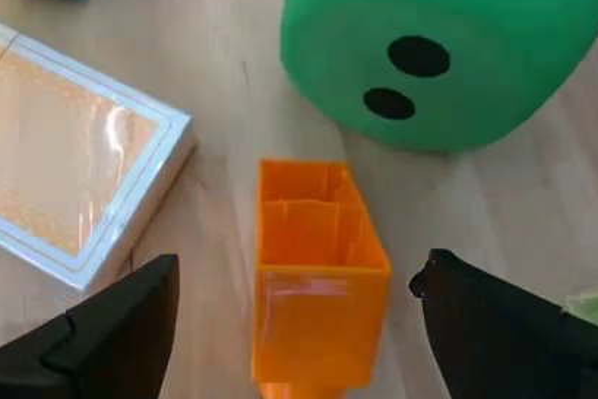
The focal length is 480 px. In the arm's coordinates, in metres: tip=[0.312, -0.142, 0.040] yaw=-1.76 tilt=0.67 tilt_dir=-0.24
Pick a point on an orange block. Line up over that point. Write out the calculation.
Orange block: pixel (315, 279)
Going straight down, the gripper lands at: (300, 271)
Offset right in the image ≈ 0.004 m
Offset up in the image ≈ -0.002 m
Image right, in the arm's axes = (cos(yaw), sin(yaw)) = (cos(-1.76), sin(-1.76)) = (-0.188, -0.982)
Image up, in the arm's axes = (-sin(yaw), cos(yaw)) = (0.982, -0.188)
Move = offset right · image right + offset up · image up = 0.004 · (-0.188, -0.982) + (-0.002) · (0.982, -0.188) = (-0.003, -0.004) m
Goal = tip + move = (0.312, -0.142) + (-0.003, -0.004) = (0.309, -0.146) m
Distance to move = √((-0.003)² + (-0.004)²) = 0.005 m
Already lined up (within 0.02 m)? 0.005 < 0.02, so yes
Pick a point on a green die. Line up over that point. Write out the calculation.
Green die: pixel (458, 16)
Going straight down, the gripper lands at: (300, 271)
Offset right in the image ≈ 0.037 m
Offset up in the image ≈ 0.057 m
Image right, in the arm's axes = (cos(yaw), sin(yaw)) = (cos(-1.76), sin(-1.76)) = (-0.188, -0.982)
Image up, in the arm's axes = (-sin(yaw), cos(yaw)) = (0.982, -0.188)
Move = offset right · image right + offset up · image up = 0.037 · (-0.188, -0.982) + 0.057 · (0.982, -0.188) = (0.049, -0.047) m
Goal = tip + move = (0.312, -0.142) + (0.049, -0.047) = (0.361, -0.189) m
Distance to move = √(0.049² + (-0.047)²) = 0.068 m
Already lined up (within 0.02 m)? 0.068 ≥ 0.02, so no
